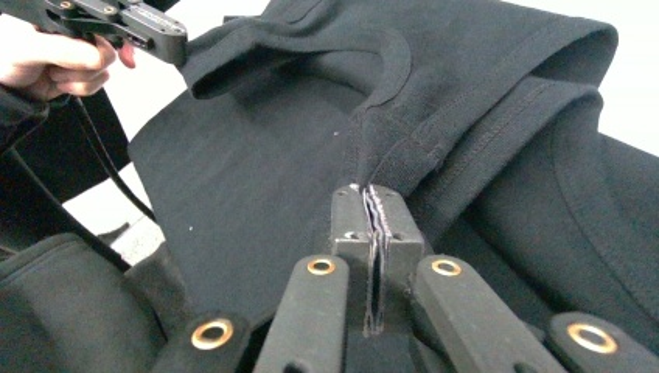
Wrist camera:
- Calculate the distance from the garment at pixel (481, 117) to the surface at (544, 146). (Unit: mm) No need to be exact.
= 29
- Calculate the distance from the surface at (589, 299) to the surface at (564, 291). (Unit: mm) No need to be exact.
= 8
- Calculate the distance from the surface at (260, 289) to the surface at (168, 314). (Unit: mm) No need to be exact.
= 127
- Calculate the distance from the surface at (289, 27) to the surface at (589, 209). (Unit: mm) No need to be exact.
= 210
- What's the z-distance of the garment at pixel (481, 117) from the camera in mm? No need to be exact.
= 134
